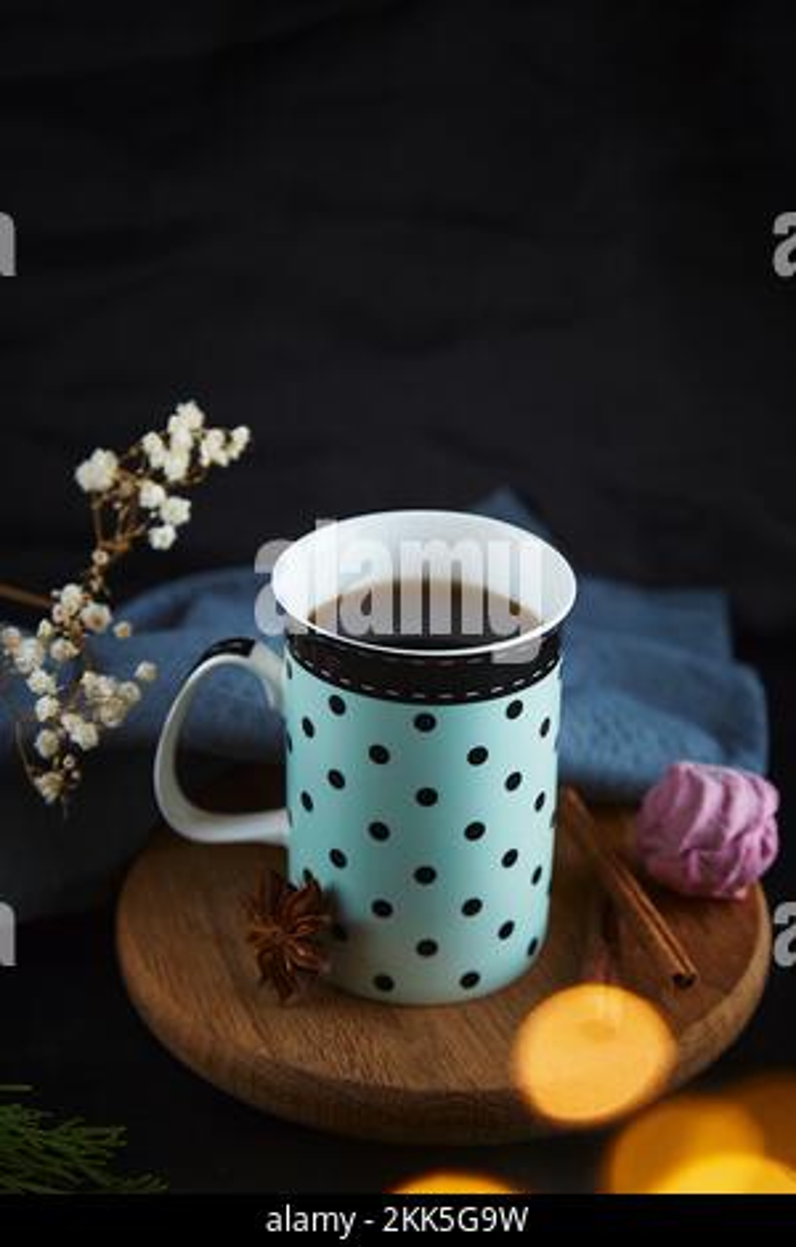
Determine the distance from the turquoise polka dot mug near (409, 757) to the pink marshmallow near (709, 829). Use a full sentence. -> distance from the turquoise polka dot mug near (409, 757) to the pink marshmallow near (709, 829) is roughly 4.0 inches
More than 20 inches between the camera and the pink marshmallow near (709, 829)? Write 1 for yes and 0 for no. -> 1
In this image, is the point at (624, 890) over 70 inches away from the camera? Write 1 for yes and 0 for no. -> 0
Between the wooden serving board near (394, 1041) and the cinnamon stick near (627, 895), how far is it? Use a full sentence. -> distance from the cinnamon stick near (627, 895) to the wooden serving board near (394, 1041) is roughly 3.2 inches
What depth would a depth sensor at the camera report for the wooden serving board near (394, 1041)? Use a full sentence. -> The camera is separated from the wooden serving board near (394, 1041) by 32.5 inches.
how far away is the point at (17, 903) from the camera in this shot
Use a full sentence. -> From the lens, the point at (17, 903) is about 34.8 inches away.
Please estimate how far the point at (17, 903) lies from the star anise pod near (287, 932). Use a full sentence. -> Measured point to point, the point at (17, 903) and the star anise pod near (287, 932) are 3.6 inches apart.
